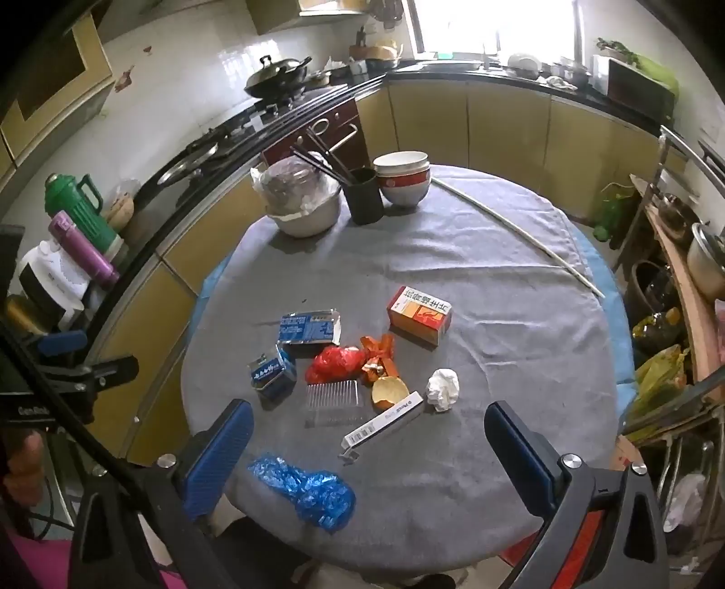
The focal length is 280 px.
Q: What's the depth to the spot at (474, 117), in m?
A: 1.073m
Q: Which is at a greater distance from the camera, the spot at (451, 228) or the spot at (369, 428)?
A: the spot at (451, 228)
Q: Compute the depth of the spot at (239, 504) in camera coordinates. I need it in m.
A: 0.316m
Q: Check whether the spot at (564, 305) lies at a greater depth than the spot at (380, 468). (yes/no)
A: yes
